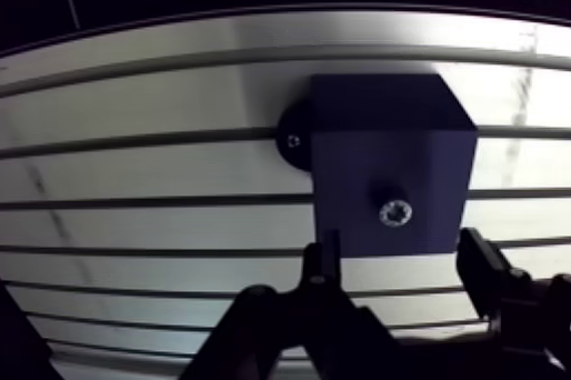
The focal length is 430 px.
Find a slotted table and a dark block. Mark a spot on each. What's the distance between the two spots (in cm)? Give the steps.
Slotted table: at (134, 121), depth ≈ 24.7 cm
Dark block: at (390, 121), depth ≈ 18.5 cm
Difference across the image ≈ 15.0 cm
Depth difference = 24.7 - 18.5 = 6.2 cm
Distance = √(difference across the image² + depth difference²) = √(15.0² + 6.2²) = 16.2 cm
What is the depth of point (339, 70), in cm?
23.2
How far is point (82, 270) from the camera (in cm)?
33.2
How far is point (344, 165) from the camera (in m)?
0.19
